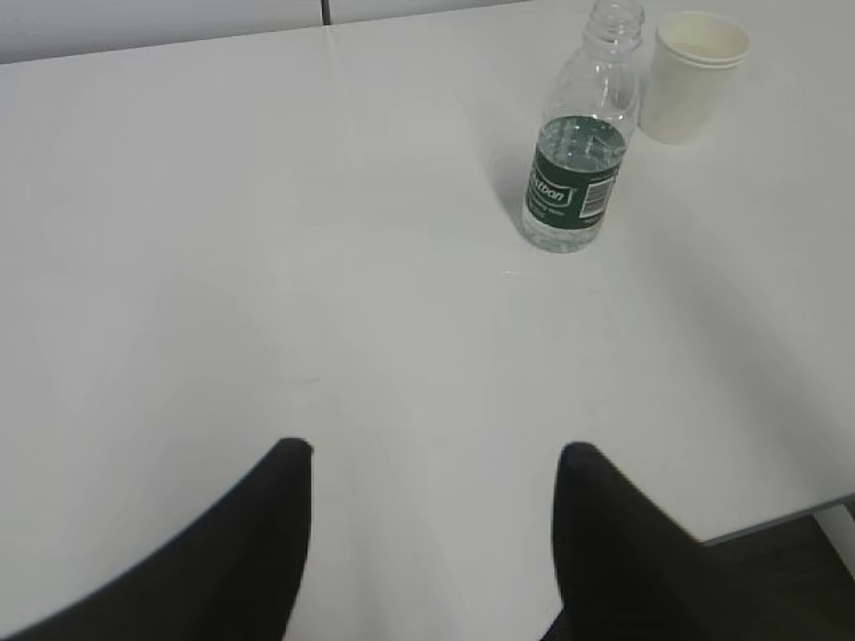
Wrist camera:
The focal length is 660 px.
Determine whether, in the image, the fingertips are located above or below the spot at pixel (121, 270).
below

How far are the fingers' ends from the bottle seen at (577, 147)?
32.1 cm

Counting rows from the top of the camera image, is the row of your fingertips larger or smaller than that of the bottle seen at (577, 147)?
larger

